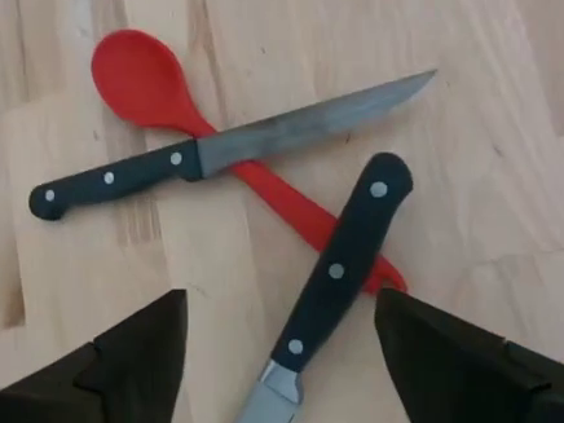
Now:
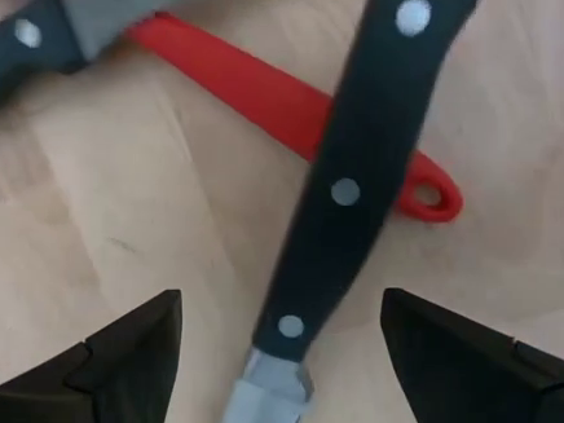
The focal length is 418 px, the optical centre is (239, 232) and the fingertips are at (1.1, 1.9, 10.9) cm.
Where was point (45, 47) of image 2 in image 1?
[181, 166]
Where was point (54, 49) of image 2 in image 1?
[187, 168]
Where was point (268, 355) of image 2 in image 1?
[279, 365]
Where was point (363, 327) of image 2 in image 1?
[342, 364]
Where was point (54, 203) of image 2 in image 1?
[158, 254]
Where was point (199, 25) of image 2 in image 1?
[271, 169]
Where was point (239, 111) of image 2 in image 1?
[285, 219]
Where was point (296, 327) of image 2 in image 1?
[299, 348]
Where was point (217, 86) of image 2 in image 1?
[275, 203]
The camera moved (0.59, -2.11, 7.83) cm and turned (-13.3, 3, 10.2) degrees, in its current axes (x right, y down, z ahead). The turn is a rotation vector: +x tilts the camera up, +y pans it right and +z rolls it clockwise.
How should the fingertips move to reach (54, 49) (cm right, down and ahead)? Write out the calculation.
Match in image 1: (187, 168)
Lens distortion: small
Without the rotation = (187, 168) rotated by (13.3, -3, -10.2) degrees = (140, 76)
Parallax in x = 140 - 54 = 86 px
Pixels from centre = 140 - 239 = -99 px
Depth = (focal length × move right - pixels from centre × move ahead) / parallax = (418 × 0.59 - (-99) × 7.83) / 86 = (246.62 - (-775.17)) / 86 = 1021.79 / 86 = 11.9 cm
Right of the camera = (x - centre x) × depth / focal length = (54 - 239) × 11.9 / 418 = -5.3 cm
Down from the camera = (y - centre y) × depth / focal length = (49 - 232) × 11.9 / 418 = -5.2 cm
From the fingertips = (right, down, depth) - fingertips = (-5.3, -5.2, 11.9) - (1.1, 1.9, 10.9) = (-6.4, -7.1, 1.0) cm
Is that point where the fingertips would close? no
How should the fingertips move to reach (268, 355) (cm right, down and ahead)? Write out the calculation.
Match in image 1: (279, 365)
Lens distortion: small
Without the rotation = (279, 365) rotated by (13.3, -3, -10.2) degrees = (269, 257)
Parallax in y = 257 - 355 = -98 px
Pixels from centre = 257 - 232 = 25 px
Depth = (focal length × move down - pixels from centre × move ahead) / parallax = (418 × (-2.11) - 25 × 7.83) / (-98) = (-881.98 - 195.75) / (-98) = -1077.73 / (-98) = 11.0 cm
Right of the camera = (x - centre x) × depth / focal length = (268 - 239) × 11.0 / 418 = 0.8 cm
Down from the camera = (y - centre y) × depth / focal length = (355 - 232) × 11.0 / 418 = 3.2 cm
From the fingertips = (right, down, depth) - fingertips = (0.8, 3.2, 11.0) - (1.1, 1.9, 10.9) = (-0.3, 1.3, 0.1) cm
Is that point where the fingertips would close? maybe
